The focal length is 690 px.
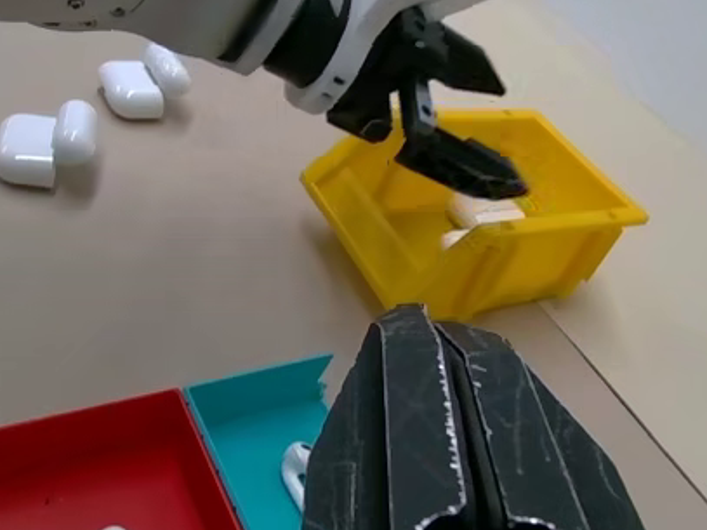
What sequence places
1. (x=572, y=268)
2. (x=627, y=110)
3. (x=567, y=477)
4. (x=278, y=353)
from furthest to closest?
(x=627, y=110)
(x=572, y=268)
(x=278, y=353)
(x=567, y=477)

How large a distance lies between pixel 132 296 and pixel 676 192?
50.2 cm

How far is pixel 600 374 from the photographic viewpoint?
1.316ft

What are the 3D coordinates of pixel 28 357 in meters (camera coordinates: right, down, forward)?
(-0.140, 0.040, 0.300)

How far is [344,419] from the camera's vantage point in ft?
0.233

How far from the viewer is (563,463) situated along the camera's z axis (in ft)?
0.210

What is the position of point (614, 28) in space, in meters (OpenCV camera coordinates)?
(0.305, -0.276, 0.800)

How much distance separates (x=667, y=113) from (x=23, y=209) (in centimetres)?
66.3

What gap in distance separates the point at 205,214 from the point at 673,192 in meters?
0.439

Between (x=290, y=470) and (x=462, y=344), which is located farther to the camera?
(x=290, y=470)

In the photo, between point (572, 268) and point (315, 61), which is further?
point (572, 268)

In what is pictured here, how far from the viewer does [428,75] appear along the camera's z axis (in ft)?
1.097

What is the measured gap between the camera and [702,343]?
0.455 metres

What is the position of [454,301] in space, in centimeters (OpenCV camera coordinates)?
(5.6, 2.0, 37.5)

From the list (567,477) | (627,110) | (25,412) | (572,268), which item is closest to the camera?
(567,477)

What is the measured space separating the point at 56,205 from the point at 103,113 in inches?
4.07

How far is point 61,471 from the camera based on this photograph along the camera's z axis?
262 mm

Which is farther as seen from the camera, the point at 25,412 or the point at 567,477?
the point at 25,412

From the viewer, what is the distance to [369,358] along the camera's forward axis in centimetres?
7.9

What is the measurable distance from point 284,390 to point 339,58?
0.149 metres

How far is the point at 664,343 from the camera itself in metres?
0.443

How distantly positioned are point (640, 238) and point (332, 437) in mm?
522

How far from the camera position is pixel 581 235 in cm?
39.5
